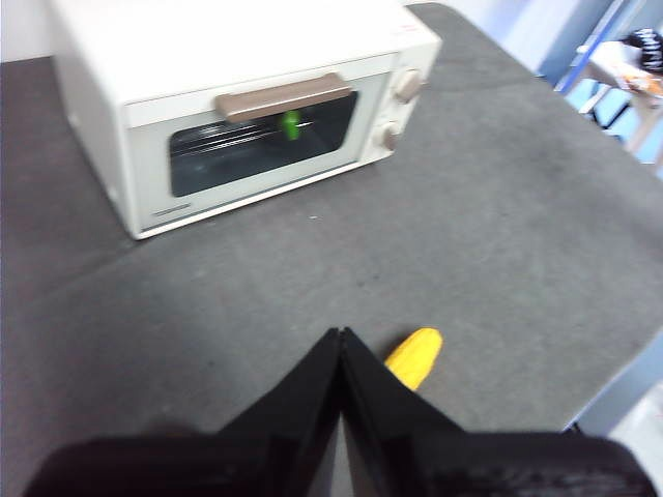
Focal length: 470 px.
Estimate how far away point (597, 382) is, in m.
0.558
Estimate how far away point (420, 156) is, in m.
0.736
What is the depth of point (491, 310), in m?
0.587
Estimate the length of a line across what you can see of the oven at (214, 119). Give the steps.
True size ≈ 40.8 cm
Endpoints: (68, 119), (407, 119)
Apparent size = 407 − 68 = 339 px
